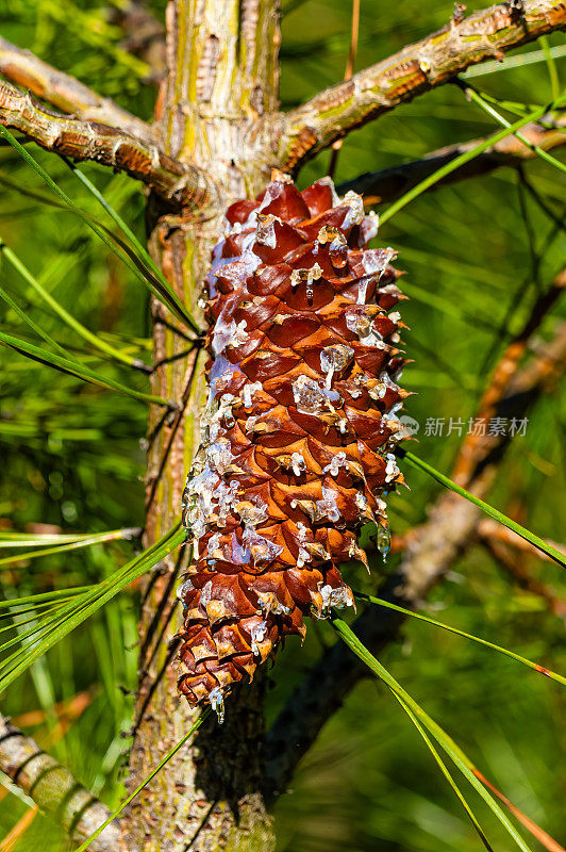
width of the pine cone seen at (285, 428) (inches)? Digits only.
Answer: 2.0
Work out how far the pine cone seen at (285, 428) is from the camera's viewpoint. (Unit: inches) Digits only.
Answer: 12.1
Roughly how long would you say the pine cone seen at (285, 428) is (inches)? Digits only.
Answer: 5.7
